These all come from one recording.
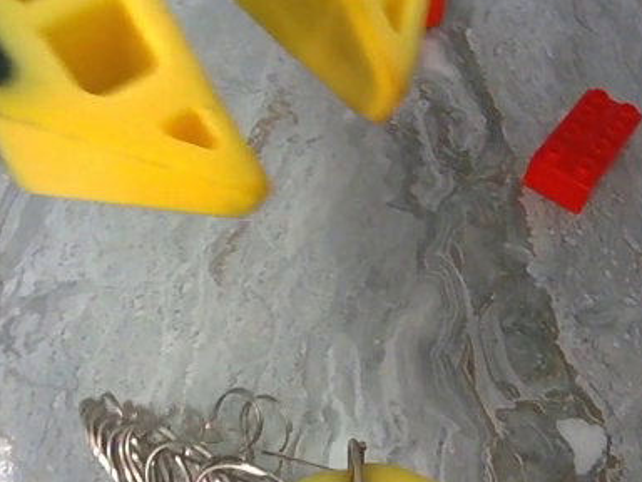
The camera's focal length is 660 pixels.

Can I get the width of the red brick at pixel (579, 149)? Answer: It measures about 0.032 meters.
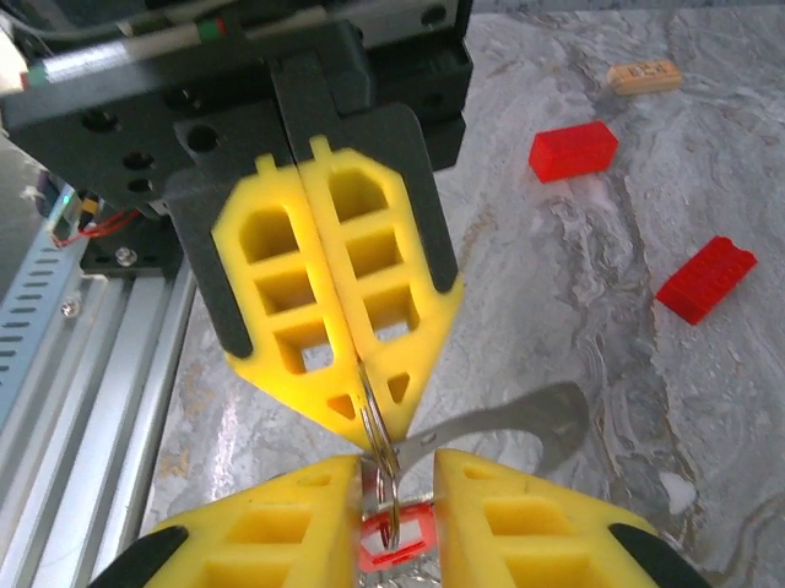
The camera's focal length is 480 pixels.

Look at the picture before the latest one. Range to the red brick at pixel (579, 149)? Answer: Somewhere near 0.310 meters.
